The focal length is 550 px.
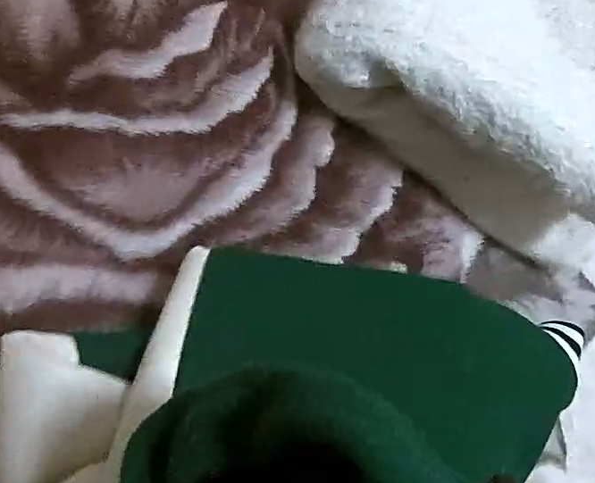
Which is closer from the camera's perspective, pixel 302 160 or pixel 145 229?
pixel 145 229

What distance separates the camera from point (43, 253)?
0.205 m

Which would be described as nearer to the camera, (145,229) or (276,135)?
(145,229)

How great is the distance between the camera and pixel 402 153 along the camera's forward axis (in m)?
0.323

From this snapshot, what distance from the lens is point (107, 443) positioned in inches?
7.54

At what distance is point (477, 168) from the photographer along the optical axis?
12.19 inches

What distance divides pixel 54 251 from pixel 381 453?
171mm

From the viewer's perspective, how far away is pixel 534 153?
0.887 ft

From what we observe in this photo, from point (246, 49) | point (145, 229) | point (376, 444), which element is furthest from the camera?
point (246, 49)

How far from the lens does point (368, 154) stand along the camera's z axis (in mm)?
322

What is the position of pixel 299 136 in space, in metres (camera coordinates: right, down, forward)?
(0.000, -0.057, 0.294)

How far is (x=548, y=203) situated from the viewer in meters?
0.319

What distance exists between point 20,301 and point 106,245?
0.145ft

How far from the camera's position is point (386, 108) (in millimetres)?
291

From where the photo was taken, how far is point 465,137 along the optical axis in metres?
0.280

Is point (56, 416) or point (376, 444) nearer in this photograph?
point (376, 444)

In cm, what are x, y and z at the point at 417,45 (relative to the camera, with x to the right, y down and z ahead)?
(5.3, -9.7, 25.0)

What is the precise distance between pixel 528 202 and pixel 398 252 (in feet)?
0.301

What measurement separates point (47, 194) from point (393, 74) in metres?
0.166

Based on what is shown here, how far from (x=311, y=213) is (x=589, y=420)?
12.80 inches

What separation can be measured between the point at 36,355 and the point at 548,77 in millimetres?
284

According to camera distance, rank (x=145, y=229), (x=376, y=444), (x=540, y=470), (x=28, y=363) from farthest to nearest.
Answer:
(x=540, y=470) → (x=145, y=229) → (x=28, y=363) → (x=376, y=444)

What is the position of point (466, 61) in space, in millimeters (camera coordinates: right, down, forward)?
(79, -93, 255)
